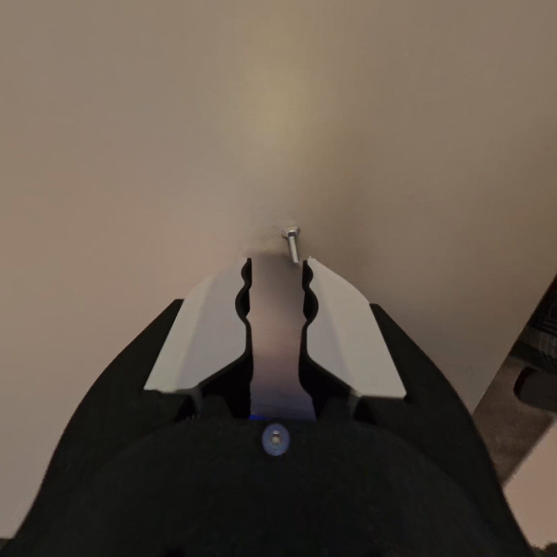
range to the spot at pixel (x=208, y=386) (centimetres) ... 6.4
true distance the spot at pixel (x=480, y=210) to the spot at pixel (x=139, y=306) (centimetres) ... 32.1
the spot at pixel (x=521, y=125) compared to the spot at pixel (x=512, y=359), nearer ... spot at pixel (x=521, y=125)
